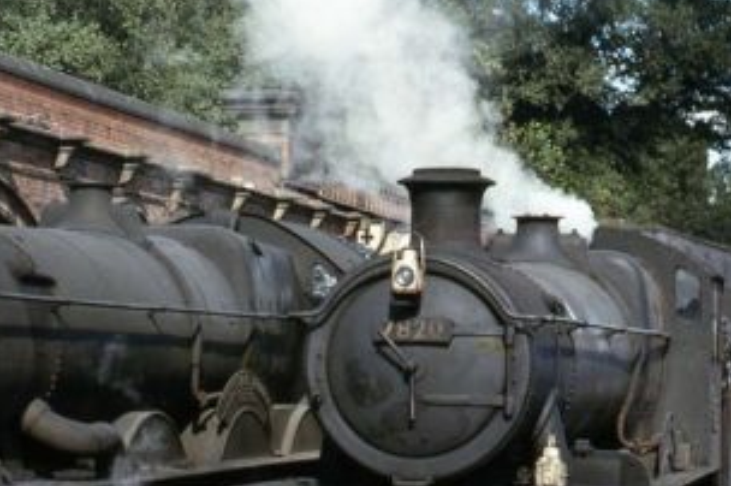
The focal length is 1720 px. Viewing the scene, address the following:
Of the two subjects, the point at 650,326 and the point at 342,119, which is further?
the point at 342,119

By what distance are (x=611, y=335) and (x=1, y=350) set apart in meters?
3.50

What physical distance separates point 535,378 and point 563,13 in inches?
1028

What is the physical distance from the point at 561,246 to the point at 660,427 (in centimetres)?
142

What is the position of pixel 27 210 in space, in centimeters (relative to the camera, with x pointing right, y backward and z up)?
(-306, -1540, 30)

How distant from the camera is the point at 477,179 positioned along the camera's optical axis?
350 inches

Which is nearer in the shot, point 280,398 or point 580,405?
point 580,405

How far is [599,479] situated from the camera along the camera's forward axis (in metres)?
8.79

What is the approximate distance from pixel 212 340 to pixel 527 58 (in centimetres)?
2342

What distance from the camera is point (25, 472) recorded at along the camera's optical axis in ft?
26.7

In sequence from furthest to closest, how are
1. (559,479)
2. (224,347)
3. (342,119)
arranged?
(342,119) > (224,347) > (559,479)

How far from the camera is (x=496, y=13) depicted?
2776 cm

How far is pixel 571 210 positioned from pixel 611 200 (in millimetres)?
22251

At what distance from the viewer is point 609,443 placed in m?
9.79

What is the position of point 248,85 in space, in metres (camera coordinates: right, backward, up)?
(-1.57, -23.22, 2.13)

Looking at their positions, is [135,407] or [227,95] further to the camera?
[227,95]

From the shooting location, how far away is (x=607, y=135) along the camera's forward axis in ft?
125

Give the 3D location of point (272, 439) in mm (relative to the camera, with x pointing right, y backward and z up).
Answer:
(-563, -10467, -1195)

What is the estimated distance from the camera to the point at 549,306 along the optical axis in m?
8.45

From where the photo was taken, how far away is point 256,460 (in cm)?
997

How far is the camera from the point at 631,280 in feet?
34.4

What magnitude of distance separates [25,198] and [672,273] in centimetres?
663

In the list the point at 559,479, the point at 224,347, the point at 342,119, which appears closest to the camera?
the point at 559,479
